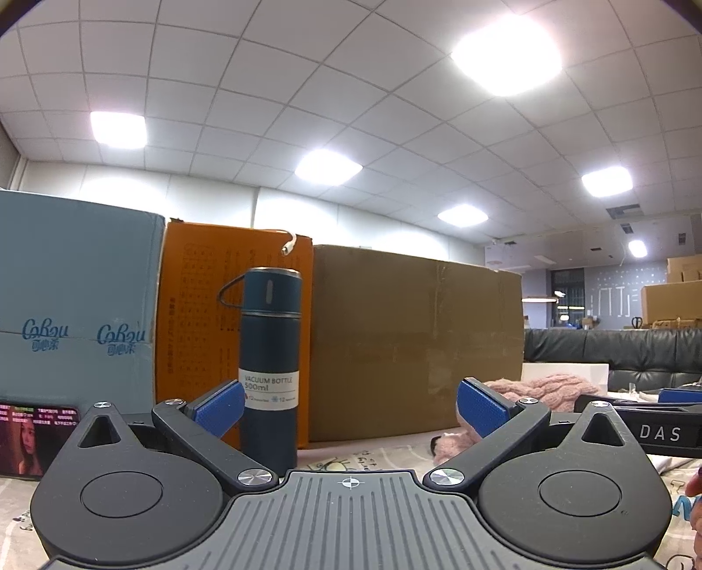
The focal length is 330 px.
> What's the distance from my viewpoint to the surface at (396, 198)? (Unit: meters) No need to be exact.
I'd estimate 4.35 meters.
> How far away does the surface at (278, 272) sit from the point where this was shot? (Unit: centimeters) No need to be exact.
The camera is 35 centimeters from the surface at (278, 272).
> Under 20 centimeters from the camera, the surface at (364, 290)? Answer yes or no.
no
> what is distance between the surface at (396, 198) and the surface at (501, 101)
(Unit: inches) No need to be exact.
roughly 93 inches
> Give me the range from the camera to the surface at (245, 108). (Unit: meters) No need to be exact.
Close to 2.35 meters.
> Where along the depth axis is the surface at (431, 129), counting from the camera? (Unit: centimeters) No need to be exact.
265 centimeters, roughly.
